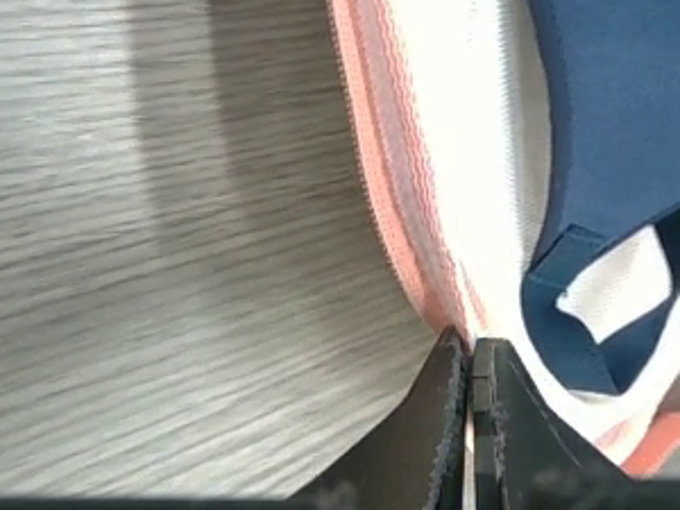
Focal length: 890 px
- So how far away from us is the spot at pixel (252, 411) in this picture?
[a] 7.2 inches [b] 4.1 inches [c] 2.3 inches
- [a] 7.2 inches
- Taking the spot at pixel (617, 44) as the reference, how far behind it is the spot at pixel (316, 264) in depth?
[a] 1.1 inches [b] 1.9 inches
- [a] 1.1 inches
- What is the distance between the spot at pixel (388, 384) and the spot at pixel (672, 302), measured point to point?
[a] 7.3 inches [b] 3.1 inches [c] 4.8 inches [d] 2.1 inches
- [b] 3.1 inches
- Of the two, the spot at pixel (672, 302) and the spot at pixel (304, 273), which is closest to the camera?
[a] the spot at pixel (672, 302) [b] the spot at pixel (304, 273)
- [b] the spot at pixel (304, 273)
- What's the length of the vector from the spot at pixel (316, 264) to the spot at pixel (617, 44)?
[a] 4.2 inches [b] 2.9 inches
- [b] 2.9 inches
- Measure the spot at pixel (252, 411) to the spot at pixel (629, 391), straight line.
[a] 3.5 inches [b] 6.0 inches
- [a] 3.5 inches
